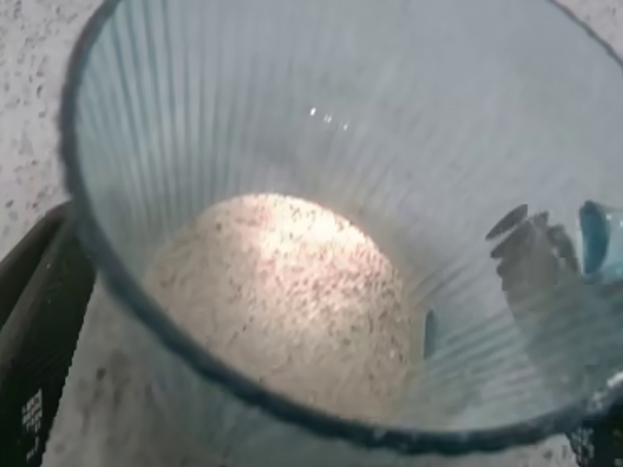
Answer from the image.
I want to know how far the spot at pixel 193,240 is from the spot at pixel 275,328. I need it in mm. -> 38 mm.
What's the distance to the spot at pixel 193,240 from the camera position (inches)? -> 6.7 in.
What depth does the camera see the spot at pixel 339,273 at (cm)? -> 17.8 cm.
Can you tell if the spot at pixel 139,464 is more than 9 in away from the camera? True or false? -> False.
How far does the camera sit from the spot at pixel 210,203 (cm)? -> 17.2 cm.
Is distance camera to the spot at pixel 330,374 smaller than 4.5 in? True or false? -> False.
